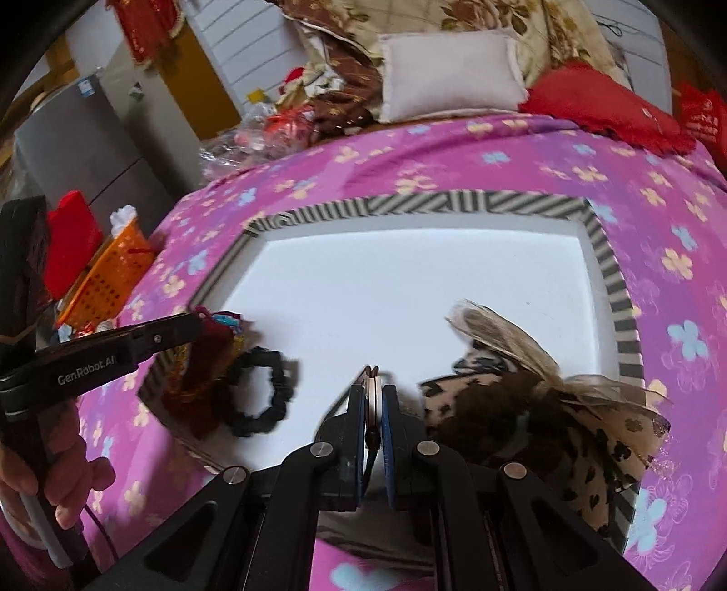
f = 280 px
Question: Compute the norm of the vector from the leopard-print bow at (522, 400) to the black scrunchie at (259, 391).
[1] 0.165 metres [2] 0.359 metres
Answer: 1

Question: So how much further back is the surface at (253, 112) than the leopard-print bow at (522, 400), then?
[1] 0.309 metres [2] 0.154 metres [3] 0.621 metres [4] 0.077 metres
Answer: 3

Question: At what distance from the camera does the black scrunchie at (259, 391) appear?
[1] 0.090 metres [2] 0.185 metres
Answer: 2

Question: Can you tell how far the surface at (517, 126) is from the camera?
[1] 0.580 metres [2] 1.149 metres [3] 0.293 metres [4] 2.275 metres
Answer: 3

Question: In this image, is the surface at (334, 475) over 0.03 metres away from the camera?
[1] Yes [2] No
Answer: 1

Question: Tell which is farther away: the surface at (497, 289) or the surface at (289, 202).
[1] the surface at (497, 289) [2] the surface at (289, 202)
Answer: 2

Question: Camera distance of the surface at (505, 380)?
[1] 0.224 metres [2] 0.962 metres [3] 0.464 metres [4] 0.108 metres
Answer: 4

